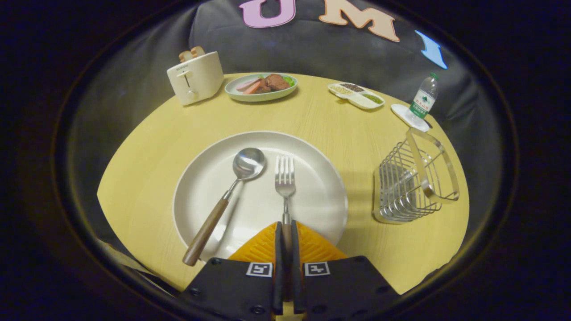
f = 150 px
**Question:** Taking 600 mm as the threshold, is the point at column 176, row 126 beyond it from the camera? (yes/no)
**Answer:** No.

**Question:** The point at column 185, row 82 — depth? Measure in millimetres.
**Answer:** 257 mm.

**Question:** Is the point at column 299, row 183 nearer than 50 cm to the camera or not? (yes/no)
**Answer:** Yes.

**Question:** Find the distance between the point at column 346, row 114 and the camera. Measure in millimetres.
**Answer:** Maybe 309 mm.

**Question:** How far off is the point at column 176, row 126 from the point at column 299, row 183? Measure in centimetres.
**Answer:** That's roughly 34.4 cm.

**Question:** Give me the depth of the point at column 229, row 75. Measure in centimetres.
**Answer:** Looks like 50.6 cm.

